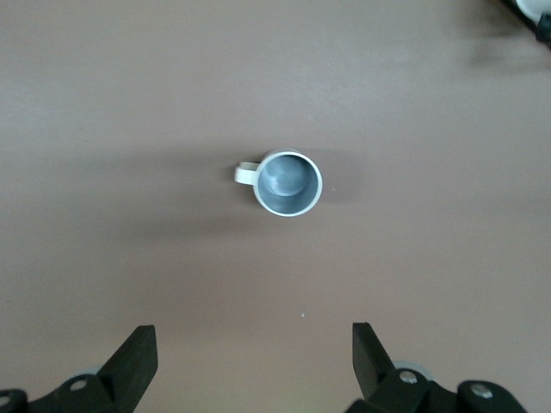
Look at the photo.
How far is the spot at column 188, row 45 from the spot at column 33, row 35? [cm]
Approx. 21.2 cm

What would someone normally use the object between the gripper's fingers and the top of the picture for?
drinking beverages

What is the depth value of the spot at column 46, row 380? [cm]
Approx. 60.3 cm

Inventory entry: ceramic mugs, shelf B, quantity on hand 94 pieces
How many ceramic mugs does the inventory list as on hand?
94 pieces

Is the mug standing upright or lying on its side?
standing upright

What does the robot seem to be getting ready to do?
pick up the mug

